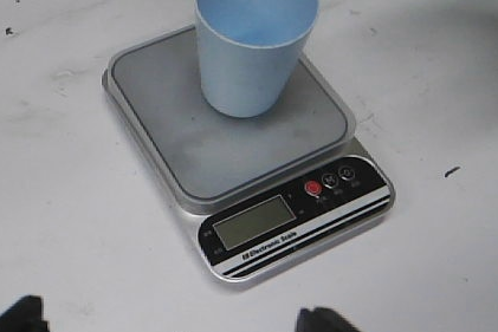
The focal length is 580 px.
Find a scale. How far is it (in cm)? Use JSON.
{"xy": [270, 188], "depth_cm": 40.3}
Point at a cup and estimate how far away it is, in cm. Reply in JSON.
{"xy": [257, 6], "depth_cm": 38.7}
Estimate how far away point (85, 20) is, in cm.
50.2
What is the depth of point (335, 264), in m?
0.402
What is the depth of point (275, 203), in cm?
39.8
